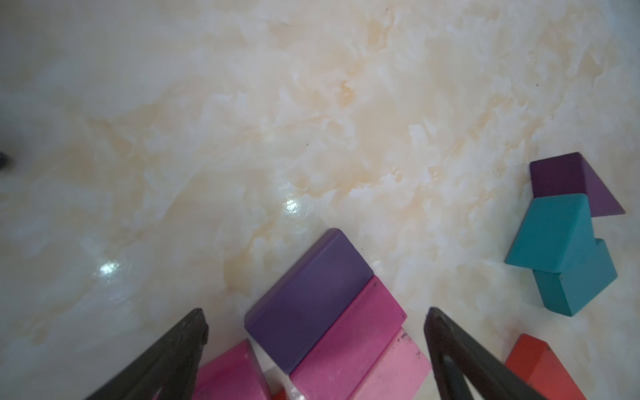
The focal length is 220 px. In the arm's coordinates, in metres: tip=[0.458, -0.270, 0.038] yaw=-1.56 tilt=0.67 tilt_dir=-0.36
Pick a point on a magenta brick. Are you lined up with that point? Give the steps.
Magenta brick: at (338, 361)
Spot straight below the gripper: (311, 313)
Offset right in the image ~ 0.014 m
Offset up in the image ~ -0.021 m
Image right, in the arm's axes = (cos(yaw), sin(yaw)) = (cos(-1.56), sin(-1.56)) = (0.011, -1.000)
Image up, in the arm's axes = (-sin(yaw), cos(yaw)) = (1.000, 0.011)
Move = offset right * image right + offset up * image up = 0.014 * (0.011, -1.000) + (-0.021) * (1.000, 0.011) = (-0.021, -0.014) m
Goal = tip + move = (0.458, -0.270) + (-0.021, -0.014) = (0.437, -0.284) m
Distance to move = sqrt((-0.021)**2 + (-0.014)**2) = 0.025 m
Lined up (within 0.02 m)? 0.025 >= 0.02, so no
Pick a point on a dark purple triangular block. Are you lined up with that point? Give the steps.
Dark purple triangular block: at (563, 174)
Spot straight below the gripper: (311, 313)
Offset right in the image ~ 0.180 m
Offset up in the image ~ 0.072 m
Image right, in the arm's axes = (cos(yaw), sin(yaw)) = (cos(-1.56), sin(-1.56)) = (0.011, -1.000)
Image up, in the arm's axes = (-sin(yaw), cos(yaw)) = (1.000, 0.011)
Move = offset right * image right + offset up * image up = 0.180 * (0.011, -1.000) + 0.072 * (1.000, 0.011) = (0.074, -0.179) m
Goal = tip + move = (0.458, -0.270) + (0.074, -0.179) = (0.532, -0.449) m
Distance to move = sqrt(0.074**2 + (-0.179)**2) = 0.194 m
Lined up (within 0.02 m)? 0.194 >= 0.02, so no
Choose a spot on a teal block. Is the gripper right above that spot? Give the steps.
Teal block: at (554, 240)
Spot straight below the gripper: (311, 313)
Offset right in the image ~ 0.157 m
Offset up in the image ~ 0.030 m
Image right, in the arm's axes = (cos(yaw), sin(yaw)) = (cos(-1.56), sin(-1.56)) = (0.011, -1.000)
Image up, in the arm's axes = (-sin(yaw), cos(yaw)) = (1.000, 0.011)
Move = offset right * image right + offset up * image up = 0.157 * (0.011, -1.000) + 0.030 * (1.000, 0.011) = (0.032, -0.157) m
Goal = tip + move = (0.458, -0.270) + (0.032, -0.157) = (0.490, -0.427) m
Distance to move = sqrt(0.032**2 + (-0.157)**2) = 0.160 m
Lined up (within 0.02 m)? 0.160 >= 0.02, so no
